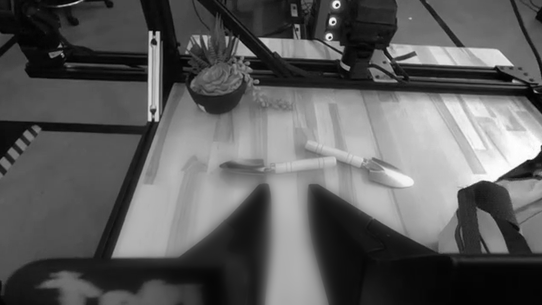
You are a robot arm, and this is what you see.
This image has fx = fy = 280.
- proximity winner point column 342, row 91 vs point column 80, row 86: point column 342, row 91
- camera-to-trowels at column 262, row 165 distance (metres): 0.422
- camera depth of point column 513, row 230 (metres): 0.233
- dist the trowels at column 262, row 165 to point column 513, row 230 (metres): 0.288
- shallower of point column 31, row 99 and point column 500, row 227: point column 500, row 227
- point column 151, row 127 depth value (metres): 0.473
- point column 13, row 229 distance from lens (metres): 1.174
